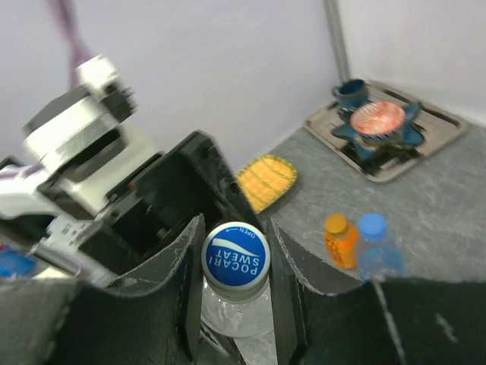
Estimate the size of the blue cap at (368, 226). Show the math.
Actual size ≈ 3.3 cm
Edges: (358, 226), (386, 226)
Size in pixels = 386 − 358 = 28 px
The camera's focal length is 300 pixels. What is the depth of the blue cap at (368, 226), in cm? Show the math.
Depth = focal length × actual size / size in pixels = 300 × 3.3 / 28 = 35.4 cm
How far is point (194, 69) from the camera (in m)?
0.74
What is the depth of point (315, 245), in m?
0.63
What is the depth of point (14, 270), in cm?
95.5
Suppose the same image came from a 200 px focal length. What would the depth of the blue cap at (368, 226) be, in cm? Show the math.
Depth = focal length × actual size / size in pixels = 200 × 3.3 / 28 = 23.6 cm
